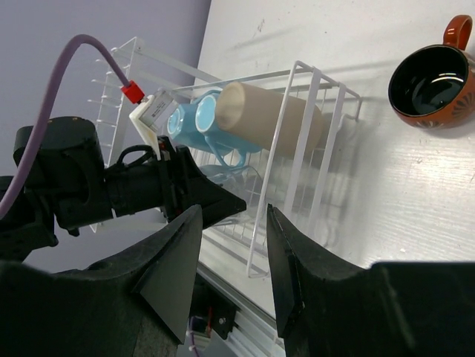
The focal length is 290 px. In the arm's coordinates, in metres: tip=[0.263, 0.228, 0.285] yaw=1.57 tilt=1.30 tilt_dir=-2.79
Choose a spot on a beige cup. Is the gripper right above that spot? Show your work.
Beige cup: at (248, 109)
Where the gripper would land: (435, 233)
Error right in the picture ≈ -0.111 m
Error up in the picture ≈ 0.135 m
Picture right, in the arm's axes = (cos(yaw), sin(yaw)) = (cos(1.57), sin(1.57)) = (0.001, 1.000)
Picture up, in the arm's axes = (-sin(yaw), cos(yaw)) = (-1.000, 0.001)
Move = error right · picture right + error up · picture up = -0.111 · (0.001, 1.000) + 0.135 · (-1.000, 0.001) = (-0.135, -0.111) m
Target = tip + move = (0.263, 0.228) + (-0.135, -0.111) = (0.128, 0.117) m
Length of the move = √((-0.135)² + (-0.111)²) = 0.175 m
Lined up (within 0.02 m)? 0.175 ≥ 0.02, so no
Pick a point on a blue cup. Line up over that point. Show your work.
Blue cup: at (217, 137)
Where the gripper would land: (435, 233)
Error right in the picture ≈ -0.224 m
Error up in the picture ≈ 0.145 m
Picture right, in the arm's axes = (cos(yaw), sin(yaw)) = (cos(1.57), sin(1.57)) = (0.001, 1.000)
Picture up, in the arm's axes = (-sin(yaw), cos(yaw)) = (-1.000, 0.001)
Move = error right · picture right + error up · picture up = -0.224 · (0.001, 1.000) + 0.145 · (-1.000, 0.001) = (-0.145, -0.224) m
Target = tip + move = (0.263, 0.228) + (-0.145, -0.224) = (0.118, 0.004) m
Length of the move = √((-0.145)² + (-0.224)²) = 0.267 m
Lined up before the move (within 0.02 m)? 0.267 ≥ 0.02, so no
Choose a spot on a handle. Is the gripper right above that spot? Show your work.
Handle: at (457, 31)
Where the gripper would land: (435, 233)
Error right in the picture ≈ 0.065 m
Error up in the picture ≈ 0.186 m
Picture right, in the arm's axes = (cos(yaw), sin(yaw)) = (cos(1.57), sin(1.57)) = (0.001, 1.000)
Picture up, in the arm's axes = (-sin(yaw), cos(yaw)) = (-1.000, 0.001)
Move = error right · picture right + error up · picture up = 0.065 · (0.001, 1.000) + 0.186 · (-1.000, 0.001) = (-0.186, 0.065) m
Target = tip + move = (0.263, 0.228) + (-0.186, 0.065) = (0.077, 0.293) m
Length of the move = √((-0.186)² + 0.065²) = 0.197 m
Lined up (within 0.02 m)? 0.197 ≥ 0.02, so no
